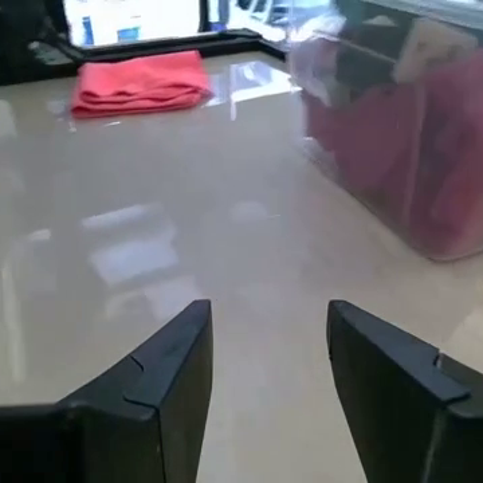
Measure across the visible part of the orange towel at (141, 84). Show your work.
Real span ≈ 16.0 cm
Edges: (75, 93), (206, 77)
Span in the image = √((206 - 75)² + (93 - 77)²) = 132 px
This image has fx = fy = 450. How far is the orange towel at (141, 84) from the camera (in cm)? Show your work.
Distance from the camera = focal length × real span / span in the image = 450 × 16.0 / 132 = 54.5 cm
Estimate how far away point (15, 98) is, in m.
0.543
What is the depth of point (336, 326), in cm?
10.1
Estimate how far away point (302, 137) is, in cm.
42.1
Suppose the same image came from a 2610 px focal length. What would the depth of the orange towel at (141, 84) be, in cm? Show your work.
Distance from the camera = focal length × real span / span in the image = 2610 × 16.0 / 132 = 316.4 cm
